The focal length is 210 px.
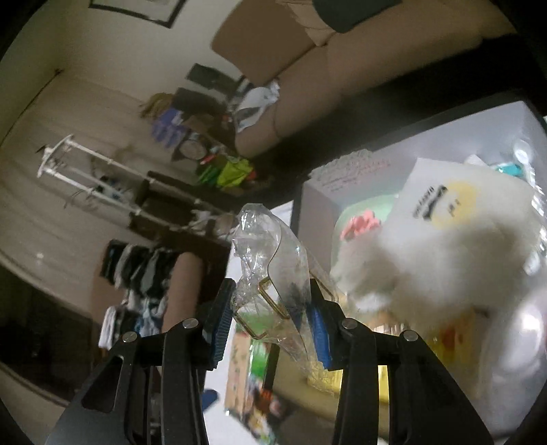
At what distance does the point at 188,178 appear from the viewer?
1.788 m

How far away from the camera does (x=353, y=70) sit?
0.514 metres

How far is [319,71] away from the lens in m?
0.659

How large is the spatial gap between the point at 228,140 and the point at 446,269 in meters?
1.106

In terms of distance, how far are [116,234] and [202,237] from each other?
830 millimetres

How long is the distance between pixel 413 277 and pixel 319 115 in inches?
28.44

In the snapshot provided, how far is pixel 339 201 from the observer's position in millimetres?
312

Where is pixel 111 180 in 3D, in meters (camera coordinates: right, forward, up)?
(-1.051, 1.098, 0.310)

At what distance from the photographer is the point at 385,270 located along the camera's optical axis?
0.184m

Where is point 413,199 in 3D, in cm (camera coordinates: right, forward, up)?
(13.9, 16.6, 2.6)

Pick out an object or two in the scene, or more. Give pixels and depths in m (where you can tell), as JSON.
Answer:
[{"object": "container", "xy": [297, 223], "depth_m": 0.272}, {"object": "cellophane packet", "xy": [270, 270]}]

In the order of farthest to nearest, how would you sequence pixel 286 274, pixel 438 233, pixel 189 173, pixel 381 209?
pixel 189 173 → pixel 381 209 → pixel 438 233 → pixel 286 274

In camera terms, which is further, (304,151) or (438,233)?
(304,151)

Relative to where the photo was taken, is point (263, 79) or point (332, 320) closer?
point (332, 320)

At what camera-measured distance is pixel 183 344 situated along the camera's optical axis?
6.4 cm

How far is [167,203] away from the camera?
1.463 metres

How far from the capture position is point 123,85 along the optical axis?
4.241 feet

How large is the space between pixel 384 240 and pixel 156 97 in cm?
202.0
